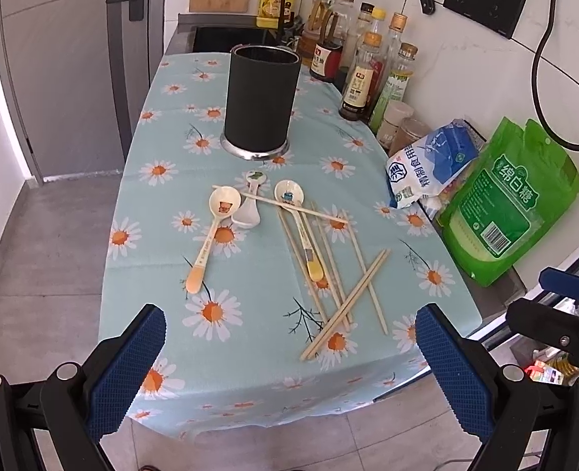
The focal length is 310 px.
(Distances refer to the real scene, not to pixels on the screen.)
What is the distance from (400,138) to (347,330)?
364 mm

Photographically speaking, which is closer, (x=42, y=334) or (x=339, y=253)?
(x=339, y=253)

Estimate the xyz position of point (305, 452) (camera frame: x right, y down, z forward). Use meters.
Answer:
(0.054, 0.798, 0.936)

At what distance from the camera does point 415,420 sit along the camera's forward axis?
1.061 m

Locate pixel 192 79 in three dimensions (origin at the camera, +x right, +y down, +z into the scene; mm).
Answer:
(-239, -379, 665)

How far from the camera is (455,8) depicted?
0.379m

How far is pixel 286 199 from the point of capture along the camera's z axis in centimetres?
44.0

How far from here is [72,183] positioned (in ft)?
5.003

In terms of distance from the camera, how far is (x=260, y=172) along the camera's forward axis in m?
0.468

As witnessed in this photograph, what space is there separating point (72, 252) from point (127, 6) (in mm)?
1180

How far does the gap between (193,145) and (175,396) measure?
390 mm

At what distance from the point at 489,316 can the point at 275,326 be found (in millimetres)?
304

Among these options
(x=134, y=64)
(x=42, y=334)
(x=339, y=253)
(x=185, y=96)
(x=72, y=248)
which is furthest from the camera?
(x=72, y=248)

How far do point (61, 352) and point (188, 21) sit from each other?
1.492m

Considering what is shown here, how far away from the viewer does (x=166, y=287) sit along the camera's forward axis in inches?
12.74

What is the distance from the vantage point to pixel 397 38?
0.514m

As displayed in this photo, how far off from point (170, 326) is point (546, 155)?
0.484 meters

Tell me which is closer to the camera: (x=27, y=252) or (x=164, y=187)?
(x=164, y=187)

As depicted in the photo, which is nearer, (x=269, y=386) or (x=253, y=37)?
(x=269, y=386)

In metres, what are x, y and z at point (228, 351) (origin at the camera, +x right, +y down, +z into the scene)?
(-0.061, 0.116, 0.292)

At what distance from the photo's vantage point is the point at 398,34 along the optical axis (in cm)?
51.1

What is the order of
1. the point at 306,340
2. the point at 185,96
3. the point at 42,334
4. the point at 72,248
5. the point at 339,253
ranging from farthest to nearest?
the point at 72,248
the point at 42,334
the point at 185,96
the point at 339,253
the point at 306,340

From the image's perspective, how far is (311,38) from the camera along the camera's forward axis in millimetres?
768
